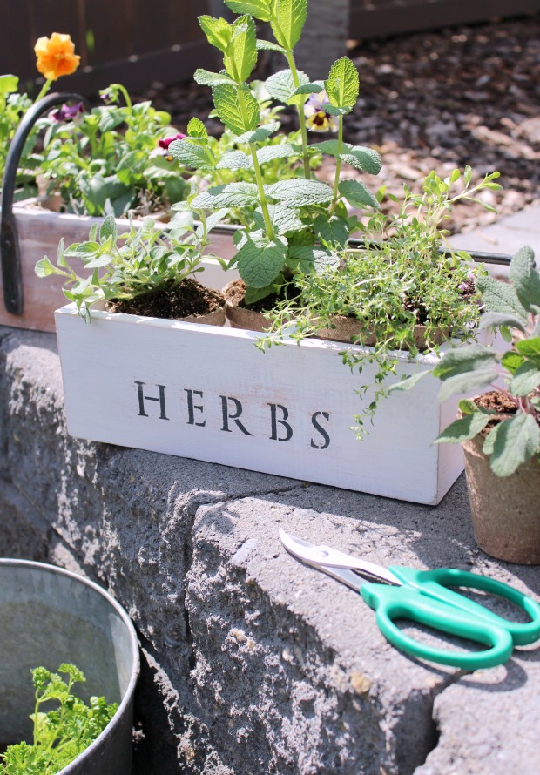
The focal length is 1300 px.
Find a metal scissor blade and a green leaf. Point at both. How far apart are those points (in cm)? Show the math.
Metal scissor blade: pixel (334, 562), depth ~ 78.5 cm
Green leaf: pixel (241, 50), depth ~ 84.8 cm
Gap in the image plane ~ 33.0 cm
Depth gap = 84.8 - 78.5 = 6.3 cm
Total distance = sqrt(gap in the image plane**2 + depth gap**2) = sqrt(33.0**2 + 6.3**2) = 33.6 cm
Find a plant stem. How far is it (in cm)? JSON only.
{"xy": [300, 116], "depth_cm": 89.2}
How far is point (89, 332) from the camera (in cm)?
91.0
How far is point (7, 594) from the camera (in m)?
1.00
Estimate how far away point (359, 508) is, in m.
0.86
